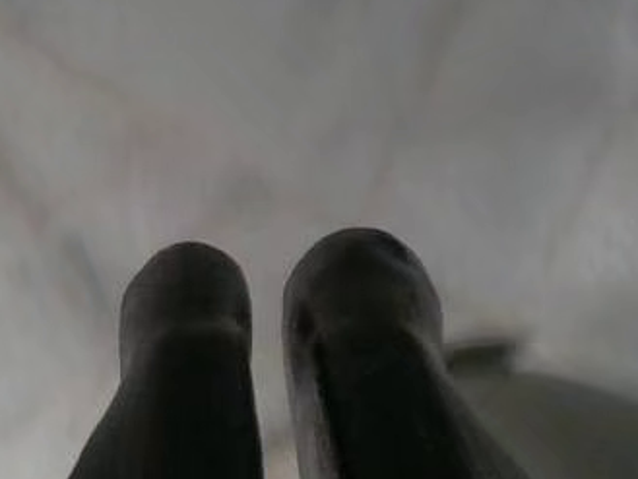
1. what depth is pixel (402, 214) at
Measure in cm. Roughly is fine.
60 cm
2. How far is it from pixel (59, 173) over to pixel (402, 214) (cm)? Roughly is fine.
26 cm
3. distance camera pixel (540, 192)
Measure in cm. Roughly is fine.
60 cm
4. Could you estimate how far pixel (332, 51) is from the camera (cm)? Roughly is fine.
59 cm
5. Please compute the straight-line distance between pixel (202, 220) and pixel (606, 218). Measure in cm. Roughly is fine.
29 cm
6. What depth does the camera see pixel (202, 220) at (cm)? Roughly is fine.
60 cm
